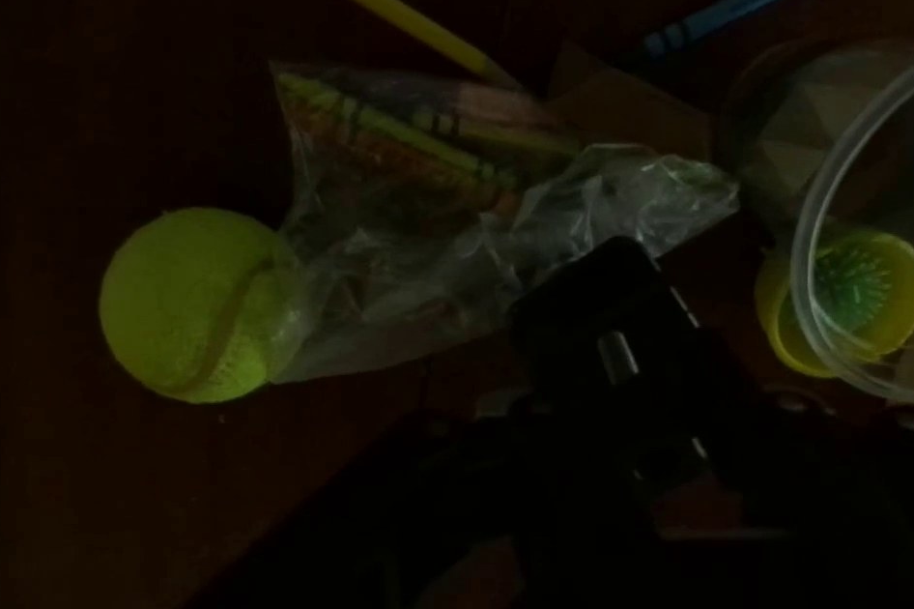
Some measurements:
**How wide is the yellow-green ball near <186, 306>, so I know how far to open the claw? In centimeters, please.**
5.7 centimeters.

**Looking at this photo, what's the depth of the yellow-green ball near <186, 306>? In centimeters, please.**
20.9 centimeters.

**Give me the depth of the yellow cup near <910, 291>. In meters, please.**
0.258 meters.

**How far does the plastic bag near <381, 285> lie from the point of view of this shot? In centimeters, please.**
21.1 centimeters.

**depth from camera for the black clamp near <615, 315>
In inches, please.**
7.4 inches.

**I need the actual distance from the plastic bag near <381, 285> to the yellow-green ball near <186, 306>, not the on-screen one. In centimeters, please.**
5.7 centimeters.

